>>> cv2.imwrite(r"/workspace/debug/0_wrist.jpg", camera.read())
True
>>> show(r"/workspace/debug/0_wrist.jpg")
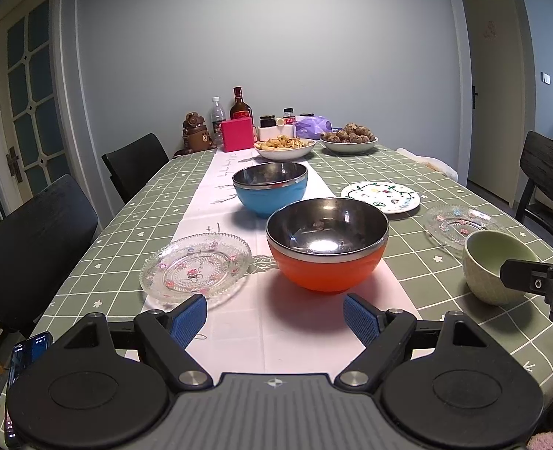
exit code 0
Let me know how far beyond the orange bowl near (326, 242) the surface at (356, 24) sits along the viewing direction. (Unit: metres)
0.716 m

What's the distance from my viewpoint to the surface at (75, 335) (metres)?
0.070 m

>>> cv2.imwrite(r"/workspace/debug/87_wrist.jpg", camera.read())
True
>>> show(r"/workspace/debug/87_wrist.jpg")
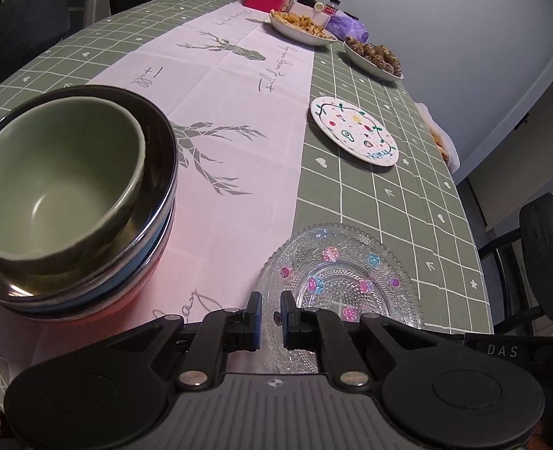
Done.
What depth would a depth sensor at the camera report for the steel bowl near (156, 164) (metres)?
0.111 m

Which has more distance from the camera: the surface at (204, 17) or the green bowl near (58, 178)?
The surface at (204, 17)

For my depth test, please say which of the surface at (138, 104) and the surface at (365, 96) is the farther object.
The surface at (365, 96)

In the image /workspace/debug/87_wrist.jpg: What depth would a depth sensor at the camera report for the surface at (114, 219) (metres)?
0.091 m

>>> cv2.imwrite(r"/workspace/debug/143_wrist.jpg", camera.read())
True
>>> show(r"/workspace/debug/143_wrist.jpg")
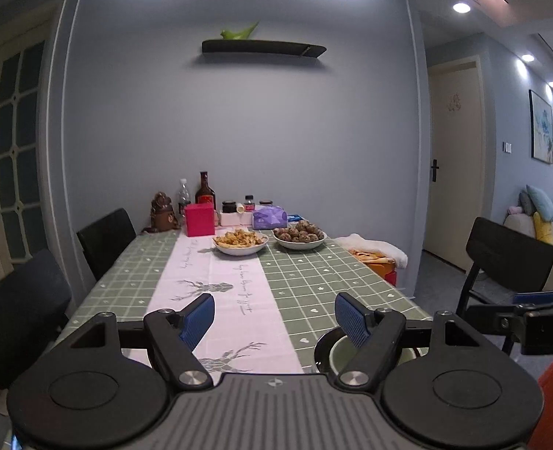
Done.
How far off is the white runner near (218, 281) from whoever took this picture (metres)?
0.701 m

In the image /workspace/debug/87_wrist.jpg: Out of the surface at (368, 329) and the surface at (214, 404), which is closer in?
The surface at (214, 404)

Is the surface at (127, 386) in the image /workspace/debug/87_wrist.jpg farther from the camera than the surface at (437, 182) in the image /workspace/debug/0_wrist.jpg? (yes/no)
No

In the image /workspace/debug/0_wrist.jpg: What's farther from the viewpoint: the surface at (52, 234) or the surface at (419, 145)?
The surface at (419, 145)

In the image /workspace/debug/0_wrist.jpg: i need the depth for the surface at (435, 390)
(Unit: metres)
0.047 m

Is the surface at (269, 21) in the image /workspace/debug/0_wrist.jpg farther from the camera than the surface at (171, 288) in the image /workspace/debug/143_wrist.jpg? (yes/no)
Yes

